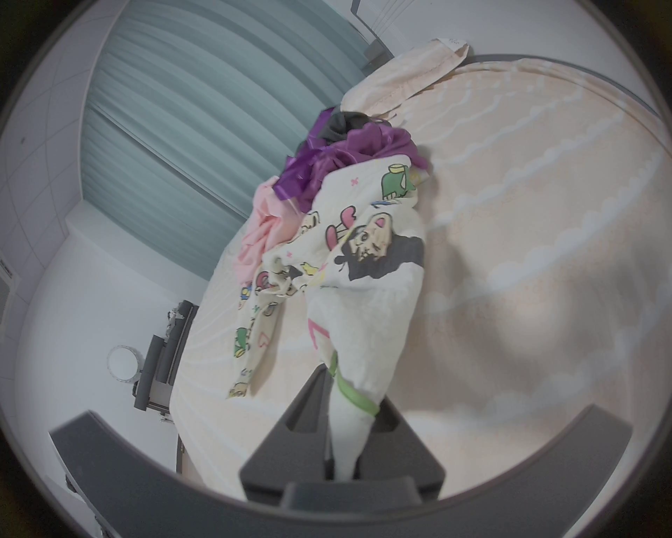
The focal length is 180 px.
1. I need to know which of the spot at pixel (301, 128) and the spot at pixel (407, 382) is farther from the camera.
spot at pixel (301, 128)
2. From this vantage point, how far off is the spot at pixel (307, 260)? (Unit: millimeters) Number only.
173
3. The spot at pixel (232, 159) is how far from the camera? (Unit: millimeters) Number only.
1231
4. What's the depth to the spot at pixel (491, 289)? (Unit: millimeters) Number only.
96
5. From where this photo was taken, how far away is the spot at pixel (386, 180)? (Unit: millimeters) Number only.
144
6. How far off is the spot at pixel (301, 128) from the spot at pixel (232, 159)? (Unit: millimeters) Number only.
623
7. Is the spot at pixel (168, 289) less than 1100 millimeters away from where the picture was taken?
no
